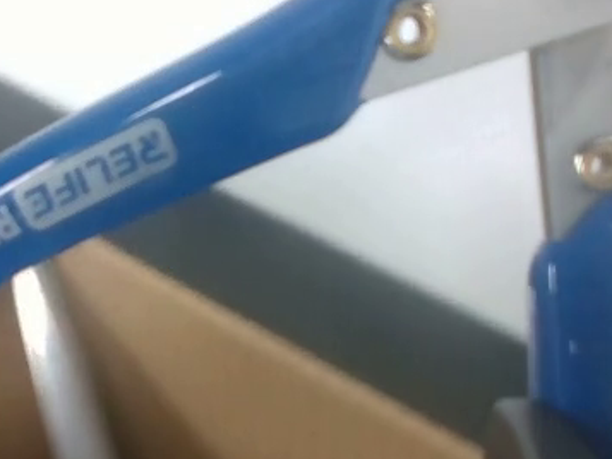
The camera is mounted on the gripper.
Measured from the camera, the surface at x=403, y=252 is 43 cm away.
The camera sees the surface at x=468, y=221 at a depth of 41 cm.
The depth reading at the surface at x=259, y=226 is 44 cm.
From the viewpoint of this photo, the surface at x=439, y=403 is 37 cm away.
